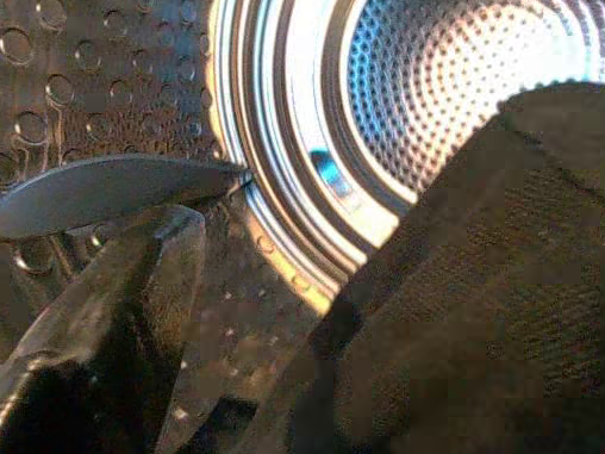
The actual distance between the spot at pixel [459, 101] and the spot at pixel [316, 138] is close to 0.16 m.
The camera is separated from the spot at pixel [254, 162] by 0.53 m.
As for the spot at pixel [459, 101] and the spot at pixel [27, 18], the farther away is the spot at pixel [459, 101].
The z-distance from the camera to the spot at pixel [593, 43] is 0.44 m.
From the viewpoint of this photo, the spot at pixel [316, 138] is 0.55 m away.
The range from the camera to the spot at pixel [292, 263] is 0.52 m.
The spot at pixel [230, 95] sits 0.52 m from the camera.
